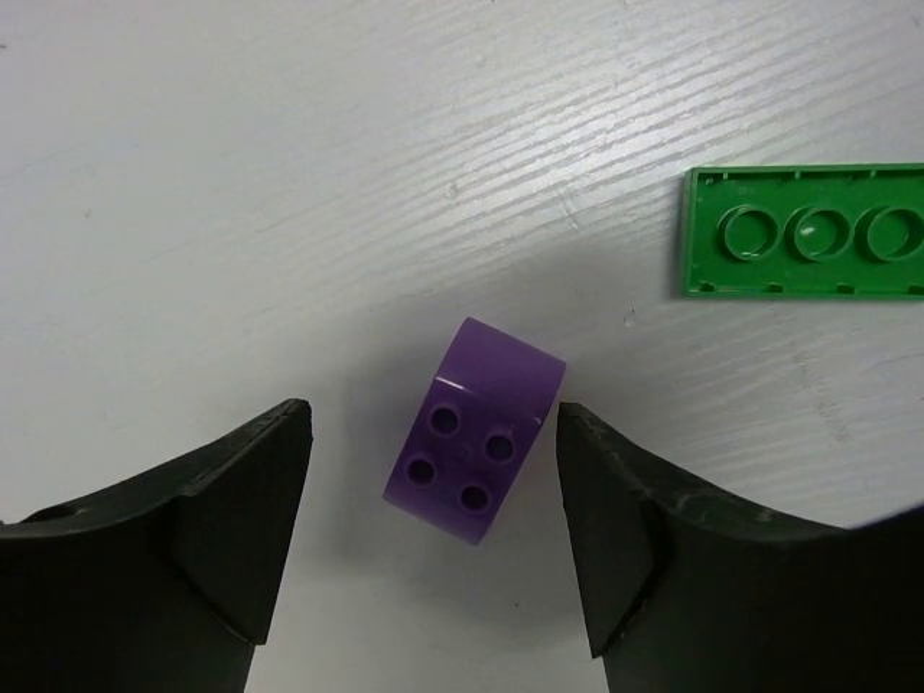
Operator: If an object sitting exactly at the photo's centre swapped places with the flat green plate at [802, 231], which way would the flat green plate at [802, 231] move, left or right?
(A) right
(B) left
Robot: (B) left
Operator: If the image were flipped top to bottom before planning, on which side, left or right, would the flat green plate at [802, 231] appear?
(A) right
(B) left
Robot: (A) right
